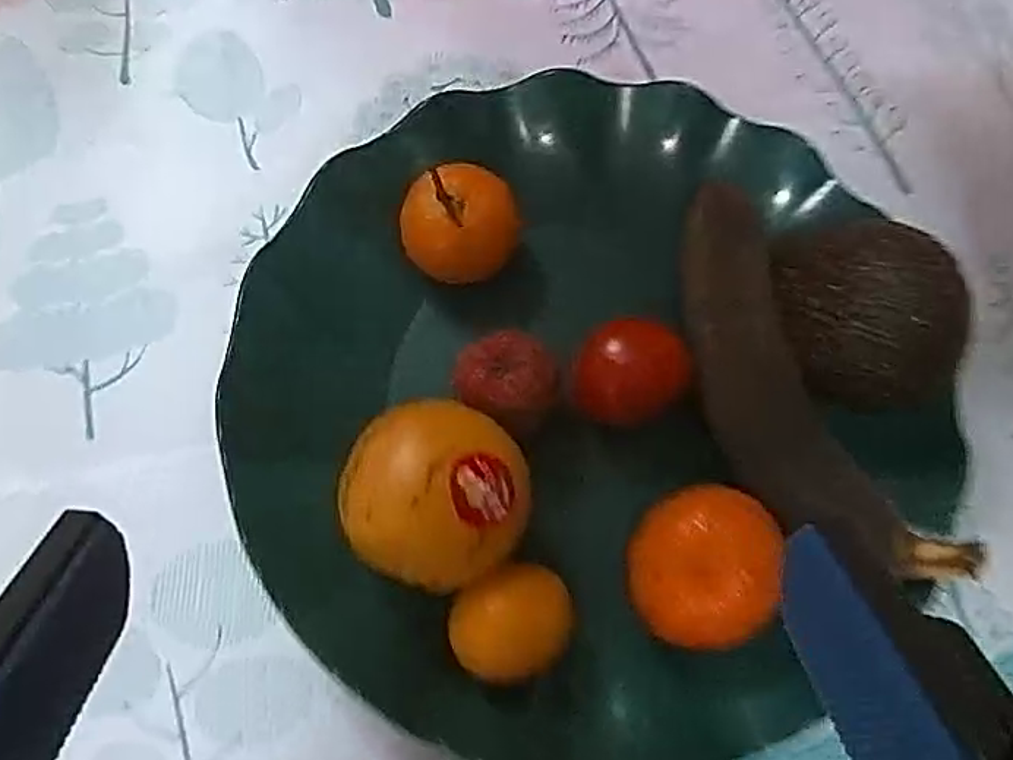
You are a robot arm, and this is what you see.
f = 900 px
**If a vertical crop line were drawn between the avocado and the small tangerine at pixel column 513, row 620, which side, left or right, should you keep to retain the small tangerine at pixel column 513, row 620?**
Left.

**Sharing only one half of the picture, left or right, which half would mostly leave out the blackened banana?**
Left.

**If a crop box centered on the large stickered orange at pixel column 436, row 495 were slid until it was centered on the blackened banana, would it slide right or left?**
Right.

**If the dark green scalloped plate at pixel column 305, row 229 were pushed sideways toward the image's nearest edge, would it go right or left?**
Left.

